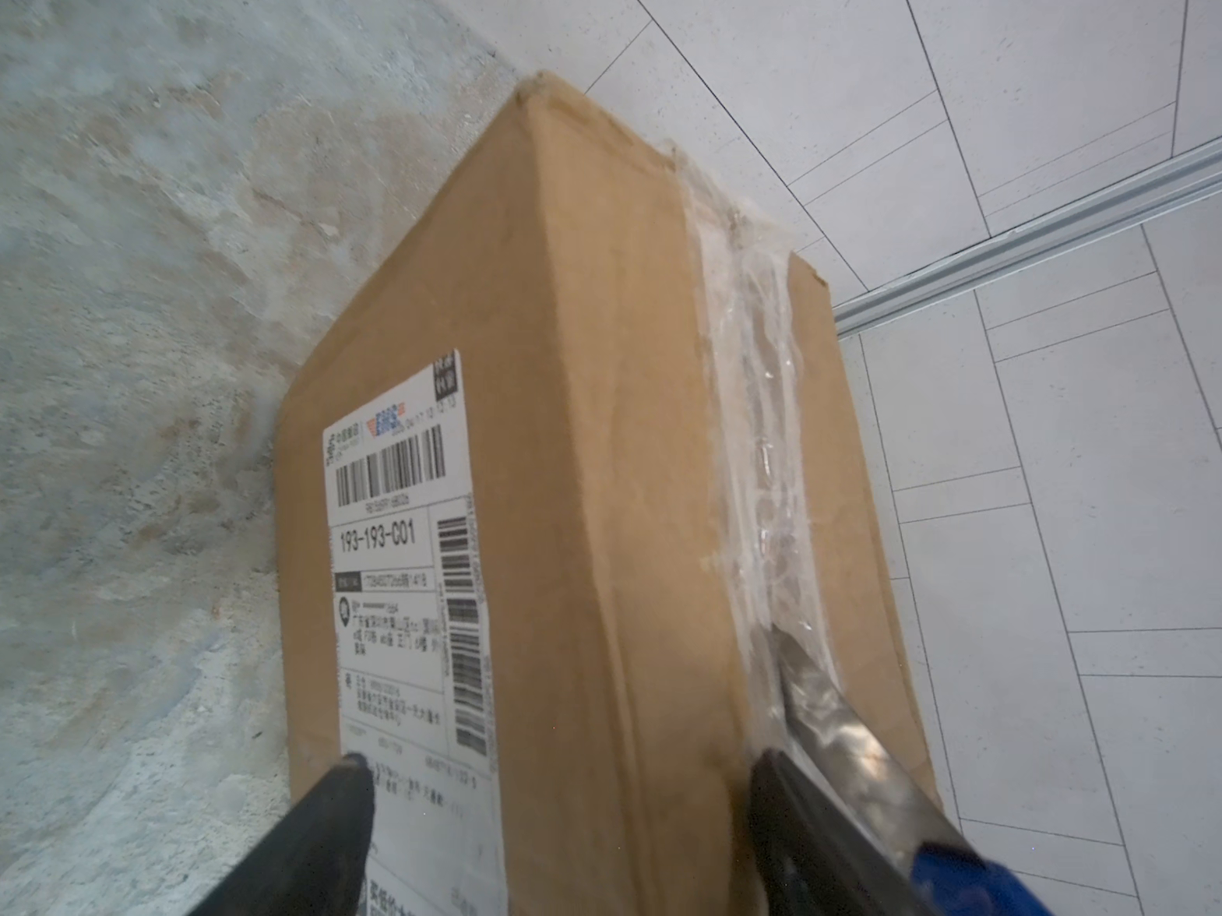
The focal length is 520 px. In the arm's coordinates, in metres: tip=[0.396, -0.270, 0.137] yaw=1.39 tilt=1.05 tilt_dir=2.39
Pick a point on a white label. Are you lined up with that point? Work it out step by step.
White label: at (399, 498)
Spot straight below the gripper: (554, 781)
Error right in the picture: about -0.020 m
Error up in the picture: about 0.053 m
Picture right, in the arm's axes = (cos(yaw), sin(yaw)) = (cos(1.39), sin(1.39)) = (0.180, 0.984)
Picture up, in the arm's axes = (-sin(yaw), cos(yaw)) = (-0.984, 0.180)
Move = error right * picture right + error up * picture up = -0.020 * (0.180, 0.984) + 0.053 * (-0.984, 0.180) = (-0.056, -0.010) m
New position = tip + move = (0.396, -0.270) + (-0.056, -0.010) = (0.340, -0.280) m
Distance to move = sqrt((-0.056)^2 + (-0.010)^2) = 0.057 m
Lined up (within 0.02 m)? 0.057 >= 0.02, so no
